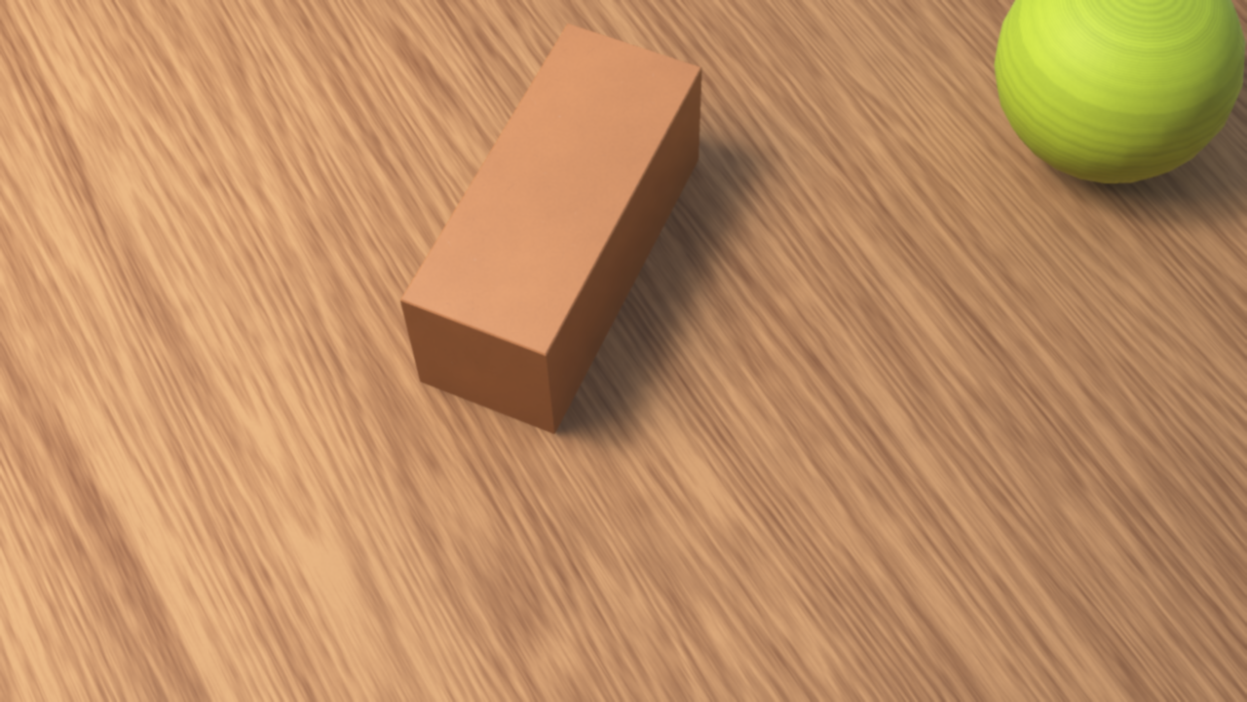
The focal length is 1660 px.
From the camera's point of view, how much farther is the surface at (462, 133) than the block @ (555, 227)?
about 3.0in
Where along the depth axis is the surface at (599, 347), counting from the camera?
about 19.4in
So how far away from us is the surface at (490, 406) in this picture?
about 18.9in
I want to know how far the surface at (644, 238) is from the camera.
about 19.6in
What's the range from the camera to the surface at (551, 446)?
about 18.8in
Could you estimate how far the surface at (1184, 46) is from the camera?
about 18.5in
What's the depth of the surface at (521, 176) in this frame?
about 18.5in
